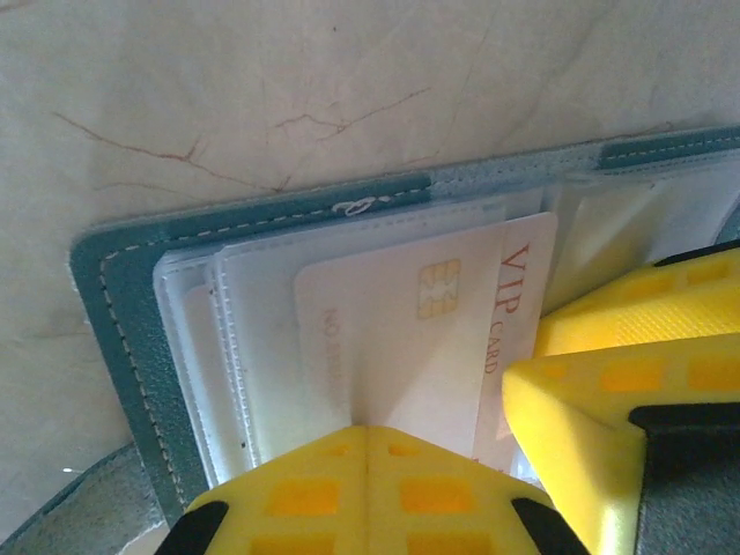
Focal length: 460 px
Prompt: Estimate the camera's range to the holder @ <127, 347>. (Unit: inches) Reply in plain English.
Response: The holder @ <127, 347> has a depth from the camera of 2.8 in.

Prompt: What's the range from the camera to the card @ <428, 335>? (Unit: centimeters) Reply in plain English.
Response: The card @ <428, 335> appears at a camera distance of 9.0 cm.

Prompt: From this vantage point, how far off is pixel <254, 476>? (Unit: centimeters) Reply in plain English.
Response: The camera is separated from pixel <254, 476> by 7.0 cm.

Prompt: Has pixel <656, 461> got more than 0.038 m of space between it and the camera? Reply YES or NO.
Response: YES.

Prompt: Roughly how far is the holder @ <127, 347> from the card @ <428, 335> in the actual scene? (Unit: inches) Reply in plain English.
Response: From the holder @ <127, 347> to the card @ <428, 335> it is 2.1 in.

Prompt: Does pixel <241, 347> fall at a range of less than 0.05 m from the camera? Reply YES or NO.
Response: NO.

